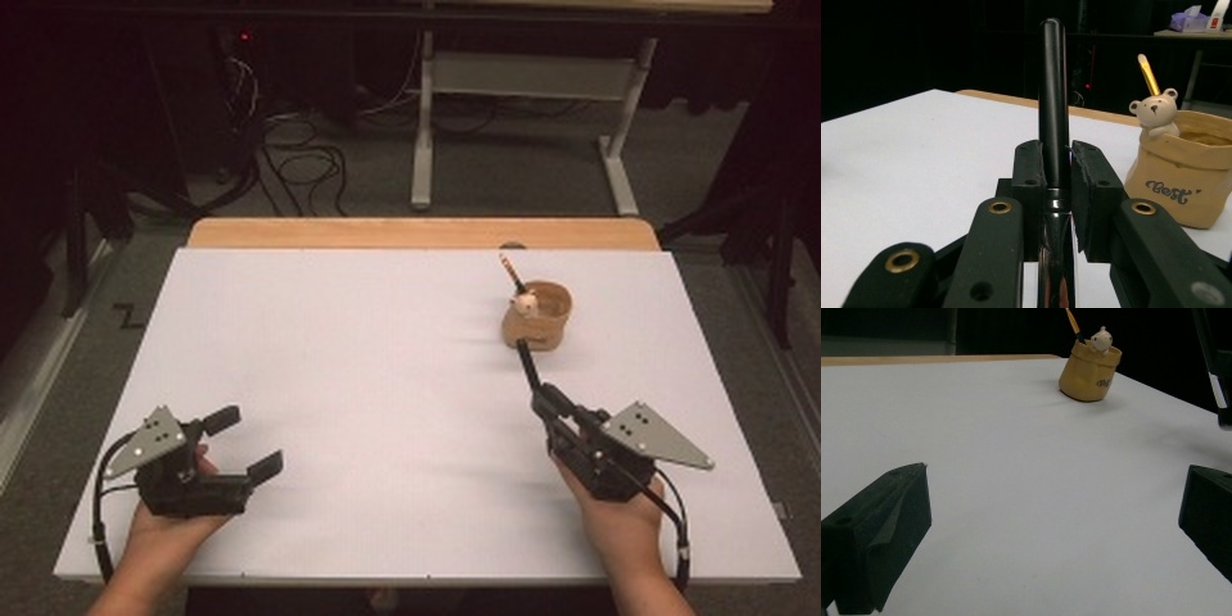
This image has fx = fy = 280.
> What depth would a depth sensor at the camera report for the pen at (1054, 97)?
9.4 cm
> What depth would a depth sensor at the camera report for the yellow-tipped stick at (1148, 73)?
24.7 cm
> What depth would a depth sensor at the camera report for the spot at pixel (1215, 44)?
88.6 cm
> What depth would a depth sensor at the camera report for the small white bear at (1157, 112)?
20.3 cm
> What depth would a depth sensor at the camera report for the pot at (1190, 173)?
20.3 cm
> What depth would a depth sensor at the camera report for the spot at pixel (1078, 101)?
199.5 cm
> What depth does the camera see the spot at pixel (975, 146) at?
38.2 cm
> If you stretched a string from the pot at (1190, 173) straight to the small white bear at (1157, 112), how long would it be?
5.2 cm
